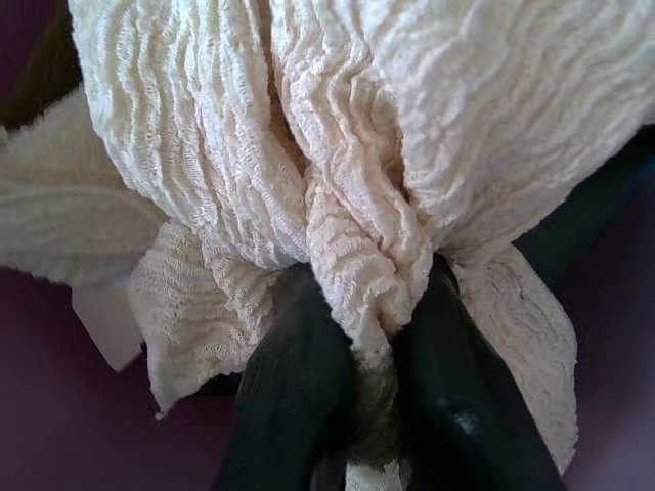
Question: distance the spot at (384, 337) and the cream cloth located at (338, 152)
Answer: approx. 1 inch

Question: I'd like the distance from the camera to the spot at (357, 265).
Answer: approx. 2 inches

Question: What's the range from the camera to the spot at (287, 127)?
Answer: approx. 3 inches

Question: Compared with the spot at (250, 295), is the cream cloth located at (338, 152) closer to the camera? Return a boolean.
Answer: true

Question: What's the camera depth reading for the spot at (123, 158)?
Answer: approx. 3 inches

Question: Give the 3D distance separating the spot at (287, 127) and the spot at (357, 265).
Answer: approx. 1 inch

